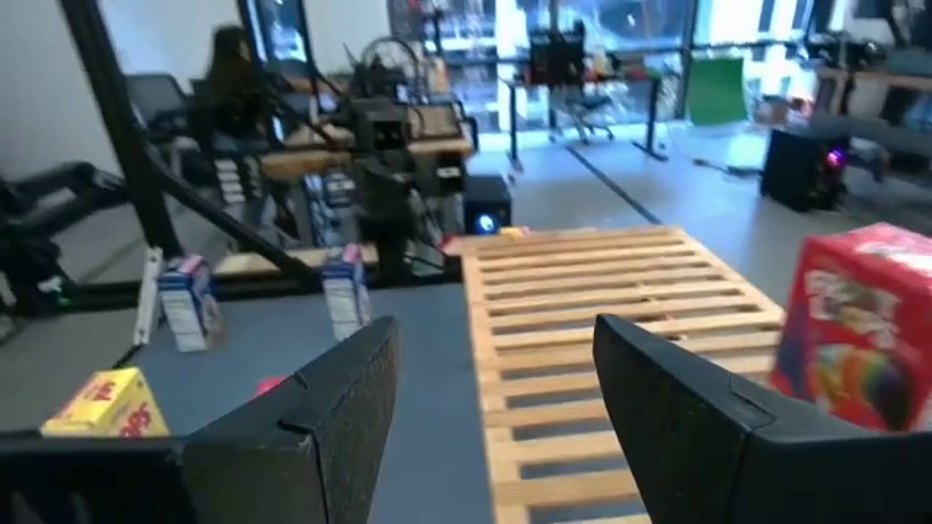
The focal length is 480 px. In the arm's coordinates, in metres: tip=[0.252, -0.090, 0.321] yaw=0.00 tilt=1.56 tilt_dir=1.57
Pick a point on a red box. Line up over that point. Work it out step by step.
Red box: at (852, 366)
Where the gripper would land: below the picture
Error right in the picture ≈ 0.173 m
Error up in the picture ≈ 0.093 m
Picture right, in the arm's axes = (cos(yaw), sin(yaw)) = (cos(0.00), sin(0.00)) = (1.000, 0.000)
Picture up, in the arm's axes = (-sin(yaw), cos(yaw)) = (0.000, 1.000)
Move = error right × picture right + error up × picture up = 0.173 × (1.000, 0.000) + 0.093 × (0.000, 1.000) = (0.173, 0.093) m
Target = tip + move = (0.252, -0.090) + (0.173, 0.093) = (0.425, 0.003) m
Length of the move = √(0.173² + 0.093²) = 0.196 m
Already lined up (within 0.02 m)? 0.196 ≥ 0.02, so no
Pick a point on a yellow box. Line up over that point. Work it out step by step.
Yellow box: at (111, 409)
Where the gripper would land: below the picture
Error right in the picture ≈ -0.311 m
Error up in the picture ≈ 0.227 m
Picture right, in the arm's axes = (cos(yaw), sin(yaw)) = (cos(0.00), sin(0.00)) = (1.000, 0.000)
Picture up, in the arm's axes = (-sin(yaw), cos(yaw)) = (0.000, 1.000)
Move = error right × picture right + error up × picture up = -0.311 × (1.000, 0.000) + 0.227 × (0.000, 1.000) = (-0.311, 0.227) m
Target = tip + move = (0.252, -0.090) + (-0.311, 0.227) = (-0.059, 0.137) m
Length of the move = √((-0.311)² + 0.227²) = 0.385 m
Already lined up (within 0.02 m)? 0.385 ≥ 0.02, so no
